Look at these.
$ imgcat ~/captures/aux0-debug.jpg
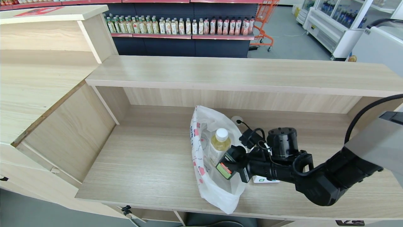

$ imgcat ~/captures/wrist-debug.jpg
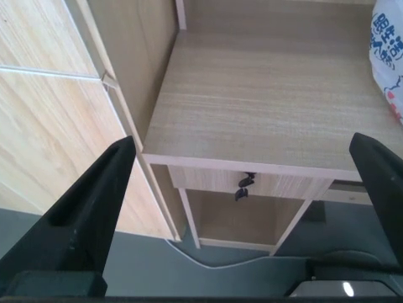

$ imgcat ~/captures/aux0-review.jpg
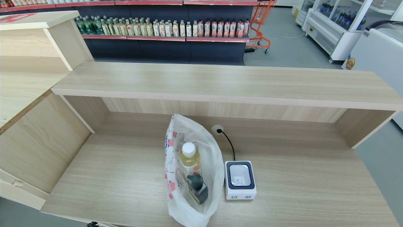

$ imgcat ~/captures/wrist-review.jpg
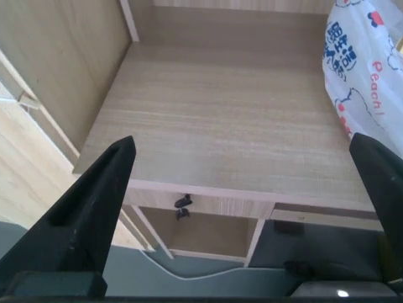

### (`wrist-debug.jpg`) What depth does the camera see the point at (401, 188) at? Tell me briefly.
Maybe 9.1 cm.

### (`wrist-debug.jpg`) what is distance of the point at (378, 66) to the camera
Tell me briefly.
About 45.9 cm.

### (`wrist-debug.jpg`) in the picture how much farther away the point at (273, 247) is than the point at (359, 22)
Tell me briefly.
by 31.4 cm

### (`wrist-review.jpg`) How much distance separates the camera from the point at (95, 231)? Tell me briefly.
Close to 9.2 cm.

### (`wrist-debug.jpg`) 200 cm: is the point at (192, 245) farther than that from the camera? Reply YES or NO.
NO

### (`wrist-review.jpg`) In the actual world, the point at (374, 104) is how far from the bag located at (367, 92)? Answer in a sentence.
That's roughly 1.9 cm.

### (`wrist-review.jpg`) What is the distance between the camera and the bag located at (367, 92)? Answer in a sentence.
I'd say 34.9 cm.

